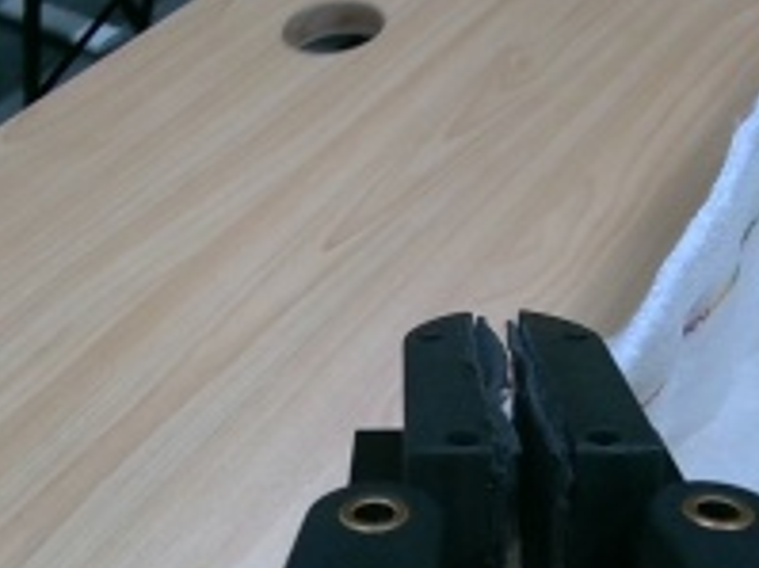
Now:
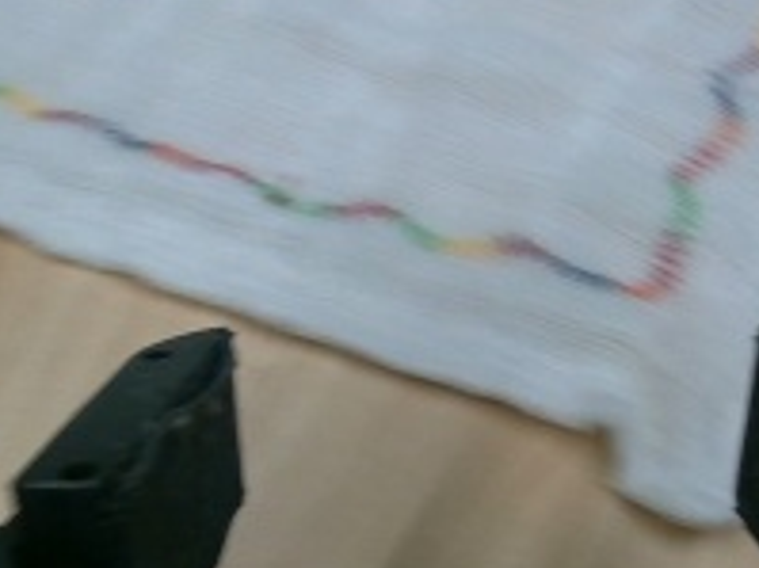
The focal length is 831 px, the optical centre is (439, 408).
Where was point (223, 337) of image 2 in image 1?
on the gripper
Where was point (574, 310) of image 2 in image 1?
out of view
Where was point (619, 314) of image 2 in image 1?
out of view
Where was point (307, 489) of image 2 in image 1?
out of view
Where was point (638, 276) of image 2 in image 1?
out of view
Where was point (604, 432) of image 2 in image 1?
out of view
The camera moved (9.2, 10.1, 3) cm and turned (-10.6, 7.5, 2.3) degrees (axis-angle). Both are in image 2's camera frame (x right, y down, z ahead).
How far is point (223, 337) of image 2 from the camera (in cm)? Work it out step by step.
In image 1: it moves with the camera, so can't triangulate
Depth ≈ 10.1 cm
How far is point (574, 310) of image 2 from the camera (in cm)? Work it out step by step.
In image 1: out of view, so can't triangulate
Depth ≈ 15.6 cm
